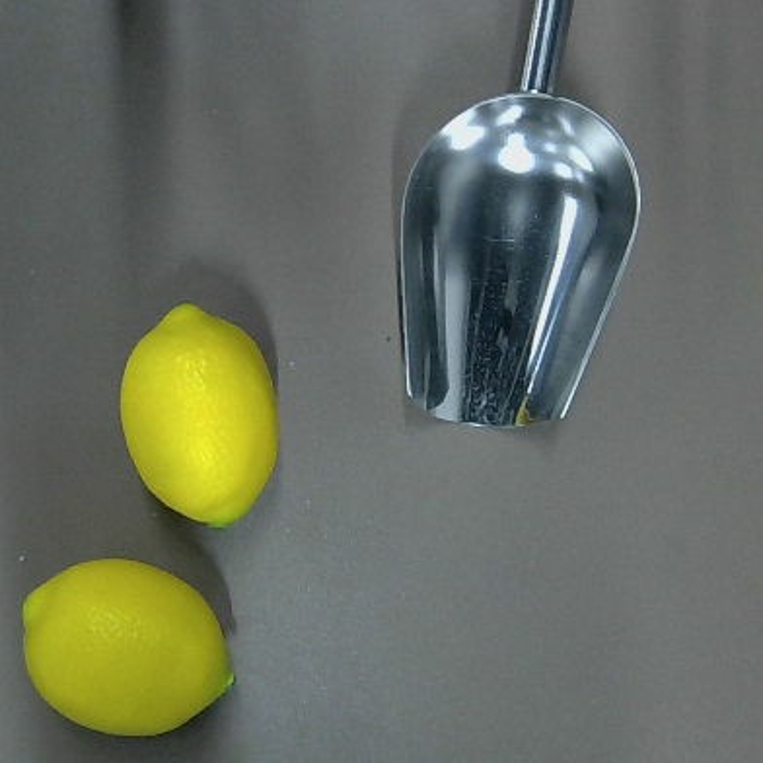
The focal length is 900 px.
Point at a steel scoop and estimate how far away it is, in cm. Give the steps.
Position in the image: (520, 277)
Opposite edges: (455, 116), (639, 181)
Size in the image = √((639 − 455)² + (181 − 116)²) = 195 px
Actual size ≈ 7.9 cm
Depth = focal length × actual size / size in the image = 900 × 7.9 / 195 = 36.5 cm
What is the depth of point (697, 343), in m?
0.410
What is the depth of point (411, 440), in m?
0.413
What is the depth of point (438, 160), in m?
0.372
